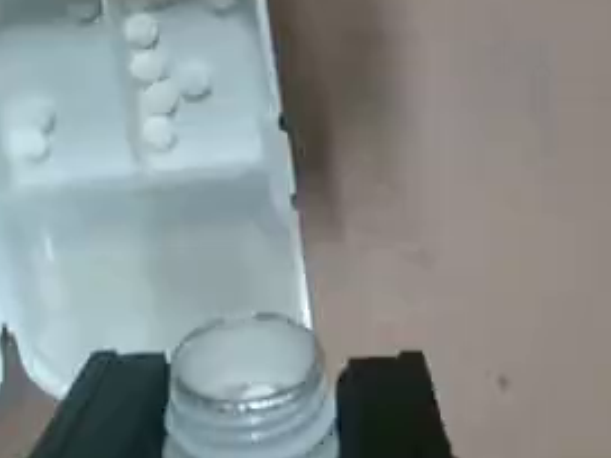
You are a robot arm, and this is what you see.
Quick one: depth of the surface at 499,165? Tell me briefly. The depth is 233 mm.
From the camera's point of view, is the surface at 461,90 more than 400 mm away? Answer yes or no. no
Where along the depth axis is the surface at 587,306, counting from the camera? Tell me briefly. 250 mm or so.
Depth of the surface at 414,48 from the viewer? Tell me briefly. The depth is 221 mm.
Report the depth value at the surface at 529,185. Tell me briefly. 236 mm from the camera.
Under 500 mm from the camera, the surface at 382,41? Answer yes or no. yes
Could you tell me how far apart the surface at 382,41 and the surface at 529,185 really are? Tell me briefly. Just about 57 mm.
